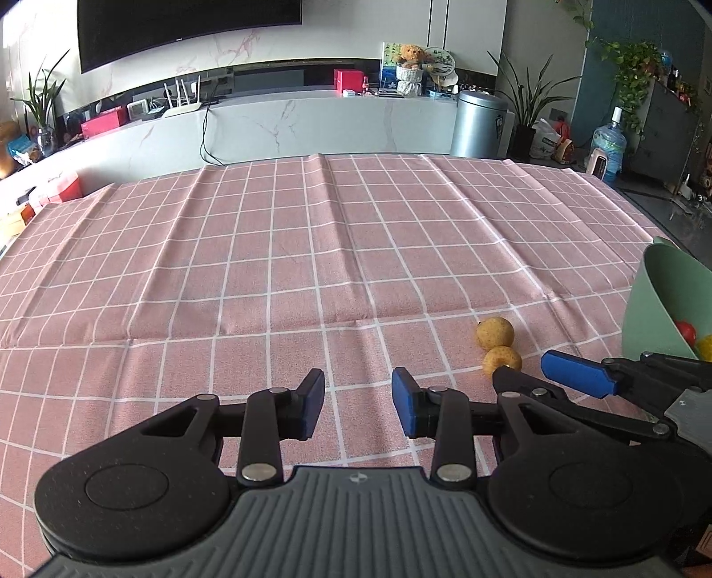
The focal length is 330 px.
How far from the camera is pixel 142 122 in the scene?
1.255 meters

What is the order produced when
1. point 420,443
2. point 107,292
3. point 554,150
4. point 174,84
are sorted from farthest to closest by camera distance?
point 554,150, point 174,84, point 107,292, point 420,443

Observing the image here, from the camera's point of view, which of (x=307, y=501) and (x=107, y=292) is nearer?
(x=307, y=501)

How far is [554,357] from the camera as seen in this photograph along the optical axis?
172 millimetres

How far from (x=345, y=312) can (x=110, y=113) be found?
6.289ft

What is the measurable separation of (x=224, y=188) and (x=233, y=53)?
1.505 meters

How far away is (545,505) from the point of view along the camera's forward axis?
0.044 metres

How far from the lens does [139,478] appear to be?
49 mm

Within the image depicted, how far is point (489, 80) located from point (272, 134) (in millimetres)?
1373

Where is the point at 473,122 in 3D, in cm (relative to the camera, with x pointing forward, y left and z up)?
(137.1, -55.9, 84.4)

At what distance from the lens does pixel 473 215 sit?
0.368 meters

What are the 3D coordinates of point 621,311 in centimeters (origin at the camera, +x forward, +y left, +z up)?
(26.1, -27.1, -1.4)

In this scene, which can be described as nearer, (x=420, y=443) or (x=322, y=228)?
(x=420, y=443)

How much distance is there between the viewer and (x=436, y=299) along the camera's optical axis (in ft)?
0.845

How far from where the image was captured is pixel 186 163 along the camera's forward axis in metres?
1.415

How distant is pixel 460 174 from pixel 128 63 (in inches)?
73.73

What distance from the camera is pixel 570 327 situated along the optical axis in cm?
24.3

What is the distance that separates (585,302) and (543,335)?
84 mm

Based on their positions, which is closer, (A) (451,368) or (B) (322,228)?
(A) (451,368)

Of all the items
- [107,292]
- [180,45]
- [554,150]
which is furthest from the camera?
[554,150]

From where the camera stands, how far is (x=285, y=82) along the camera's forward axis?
4.953 feet

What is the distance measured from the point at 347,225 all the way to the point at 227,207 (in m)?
0.147

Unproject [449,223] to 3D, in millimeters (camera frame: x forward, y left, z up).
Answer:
(350, -101, 81)
